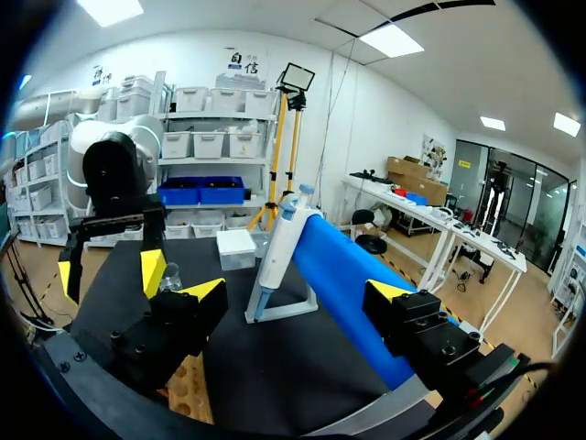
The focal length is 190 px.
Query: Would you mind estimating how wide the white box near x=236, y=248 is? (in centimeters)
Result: 10.7 centimeters
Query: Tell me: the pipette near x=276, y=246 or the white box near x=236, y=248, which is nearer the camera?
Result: the pipette
